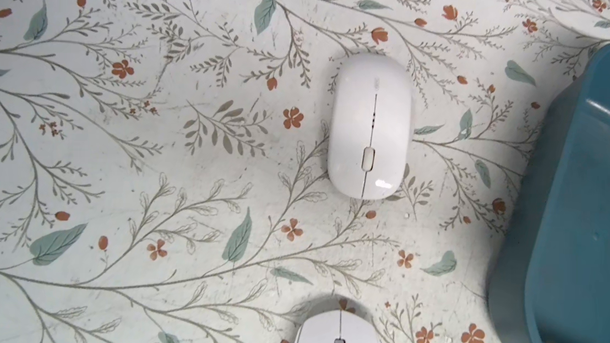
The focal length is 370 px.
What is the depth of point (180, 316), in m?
0.233
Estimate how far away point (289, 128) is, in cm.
28.1
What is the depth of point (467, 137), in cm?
30.5
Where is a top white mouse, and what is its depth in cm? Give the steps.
Location: (372, 95)
Endpoints: (362, 198), (379, 55)
Size in the image = √((379 - 362)² + (198 - 55)²) = 144 px
Physical size ≈ 10.1 cm
Distance from the camera = focal length × physical size / size in the image = 370 × 10.1 / 144 = 26.0 cm
